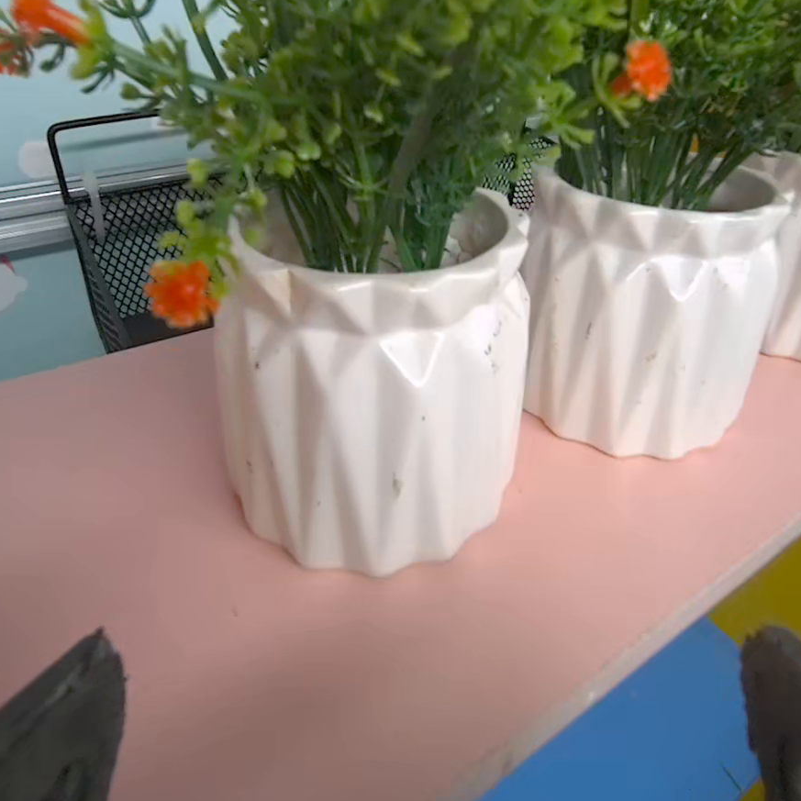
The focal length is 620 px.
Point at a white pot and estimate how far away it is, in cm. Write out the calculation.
Position in the image: (650, 285)
Edges: (642, 454), (657, 207)
Size in pixels = √((657 - 642)² + (454 - 207)²) = 247 px
Physical size ≈ 7.9 cm
Depth = focal length · physical size / size in pixels = 620 · 7.9 / 247 = 19.8 cm
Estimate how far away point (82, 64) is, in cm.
8.2
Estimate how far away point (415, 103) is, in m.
0.104
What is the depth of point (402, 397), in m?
0.142
